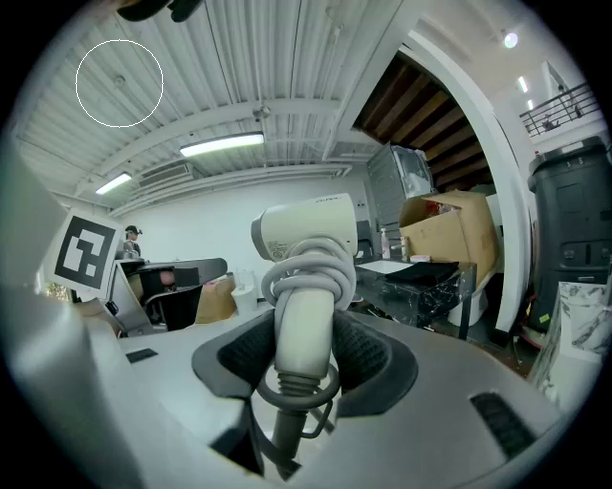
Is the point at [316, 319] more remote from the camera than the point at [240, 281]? no
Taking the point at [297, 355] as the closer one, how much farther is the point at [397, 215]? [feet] 4.1
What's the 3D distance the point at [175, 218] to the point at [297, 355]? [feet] 12.8
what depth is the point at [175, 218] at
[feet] 8.5
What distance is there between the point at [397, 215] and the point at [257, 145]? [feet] 7.7
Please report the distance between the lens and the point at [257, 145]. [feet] 7.0
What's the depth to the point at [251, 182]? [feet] 8.9
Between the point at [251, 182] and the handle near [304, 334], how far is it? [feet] 10.2
